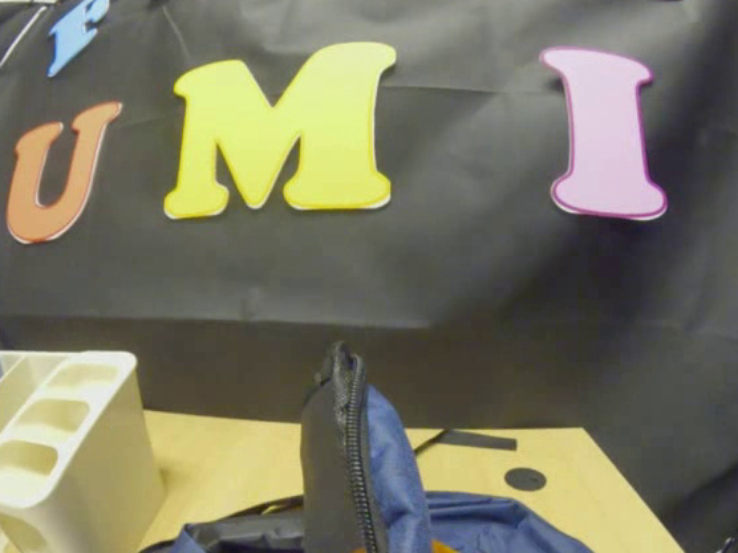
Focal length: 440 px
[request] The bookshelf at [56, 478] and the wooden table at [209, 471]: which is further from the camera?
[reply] The wooden table
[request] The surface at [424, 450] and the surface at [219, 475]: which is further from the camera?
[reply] The surface at [424, 450]
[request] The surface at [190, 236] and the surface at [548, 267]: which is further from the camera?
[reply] The surface at [190, 236]
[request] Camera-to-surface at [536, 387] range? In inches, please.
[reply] 23.0 inches
